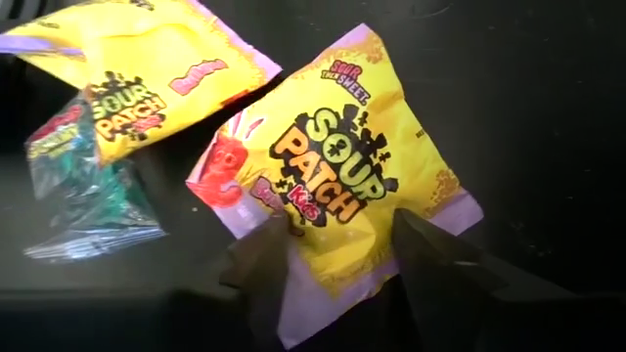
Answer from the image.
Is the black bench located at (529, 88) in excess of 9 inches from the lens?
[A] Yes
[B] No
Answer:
B
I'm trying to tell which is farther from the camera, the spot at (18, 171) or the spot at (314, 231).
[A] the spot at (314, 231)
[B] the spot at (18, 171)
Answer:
B
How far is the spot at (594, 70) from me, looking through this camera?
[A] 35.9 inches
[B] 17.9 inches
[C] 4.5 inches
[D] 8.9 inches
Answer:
C
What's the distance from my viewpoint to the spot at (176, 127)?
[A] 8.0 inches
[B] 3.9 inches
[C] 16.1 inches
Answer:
B
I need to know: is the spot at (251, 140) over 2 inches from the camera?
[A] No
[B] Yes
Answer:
B
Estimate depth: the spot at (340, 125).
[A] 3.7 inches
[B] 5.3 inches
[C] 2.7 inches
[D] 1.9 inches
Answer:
A
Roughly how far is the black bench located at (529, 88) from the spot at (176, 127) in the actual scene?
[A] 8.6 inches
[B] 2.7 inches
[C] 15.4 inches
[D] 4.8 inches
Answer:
D
